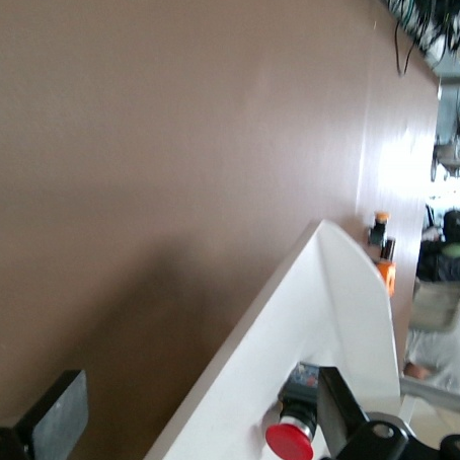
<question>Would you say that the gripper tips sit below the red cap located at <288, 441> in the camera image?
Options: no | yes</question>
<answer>no</answer>
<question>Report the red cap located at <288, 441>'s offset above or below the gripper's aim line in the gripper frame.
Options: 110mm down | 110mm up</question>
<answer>110mm down</answer>
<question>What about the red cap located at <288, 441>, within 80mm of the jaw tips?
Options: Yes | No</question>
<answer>No</answer>
